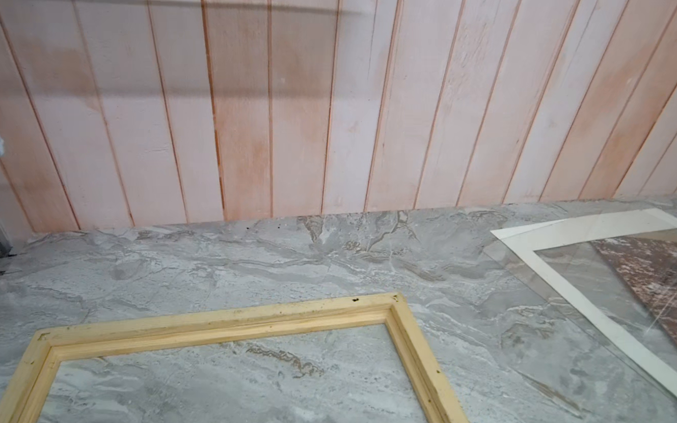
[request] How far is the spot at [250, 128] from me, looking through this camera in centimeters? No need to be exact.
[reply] Approximately 42 cm
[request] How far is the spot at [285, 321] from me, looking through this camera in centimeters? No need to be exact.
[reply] Approximately 31 cm
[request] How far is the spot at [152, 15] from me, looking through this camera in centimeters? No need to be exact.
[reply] Approximately 35 cm
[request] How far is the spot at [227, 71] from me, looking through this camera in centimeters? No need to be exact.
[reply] Approximately 39 cm
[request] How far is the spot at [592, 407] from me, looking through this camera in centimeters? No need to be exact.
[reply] Approximately 29 cm
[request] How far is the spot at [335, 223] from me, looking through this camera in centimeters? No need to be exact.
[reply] Approximately 47 cm
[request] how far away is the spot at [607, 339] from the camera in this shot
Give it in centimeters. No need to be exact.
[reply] Approximately 36 cm
